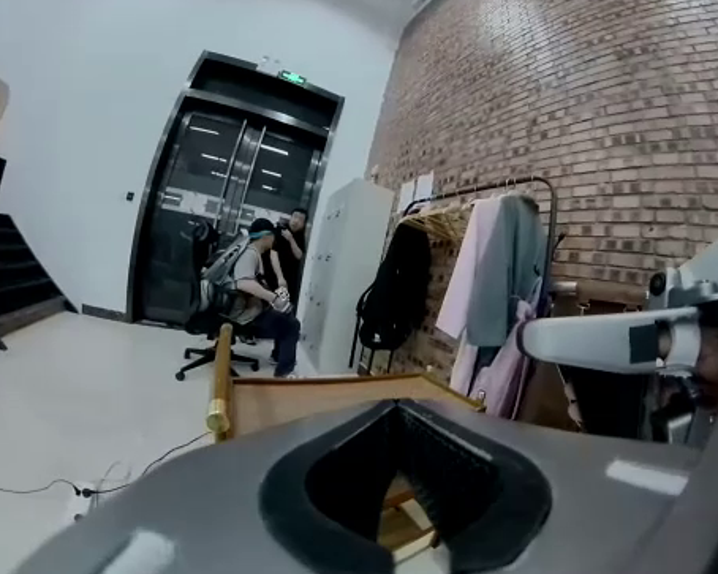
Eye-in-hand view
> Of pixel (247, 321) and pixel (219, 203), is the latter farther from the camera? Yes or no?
Yes
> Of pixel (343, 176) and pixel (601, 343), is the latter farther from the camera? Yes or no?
No
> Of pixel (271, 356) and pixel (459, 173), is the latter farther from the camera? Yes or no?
No
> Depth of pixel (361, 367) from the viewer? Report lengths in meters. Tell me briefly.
Approximately 2.29 metres.
